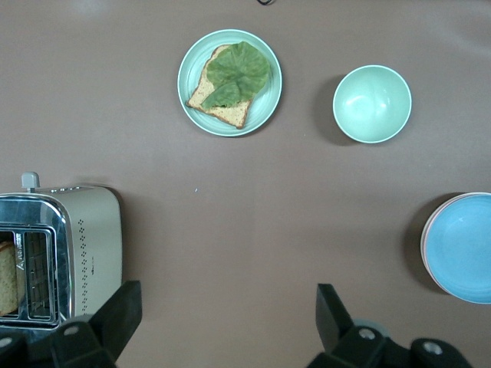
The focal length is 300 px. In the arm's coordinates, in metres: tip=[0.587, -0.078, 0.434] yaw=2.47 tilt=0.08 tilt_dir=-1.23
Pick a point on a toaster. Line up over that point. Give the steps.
Toaster: pixel (64, 230)
Spot straight below the gripper: (258, 208)
Gap right in the picture ≈ -0.288 m
Gap up in the picture ≈ -0.012 m
Picture right, in the arm's axes = (cos(yaw), sin(yaw)) = (cos(2.47), sin(2.47)) = (-0.783, 0.622)
Picture up, in the arm's axes = (-sin(yaw), cos(yaw)) = (-0.622, -0.783)
Move = gap right × picture right + gap up × picture up = -0.288 × (-0.783, 0.622) + (-0.012) × (-0.622, -0.783) = (0.233, -0.170) m
New position = tip + move = (0.587, -0.078) + (0.233, -0.170) = (0.820, -0.248) m
Length of the move = √(0.233² + (-0.170)²) = 0.288 m
Lined up before moving (within 0.02 m)? 0.288 ≥ 0.02, so no
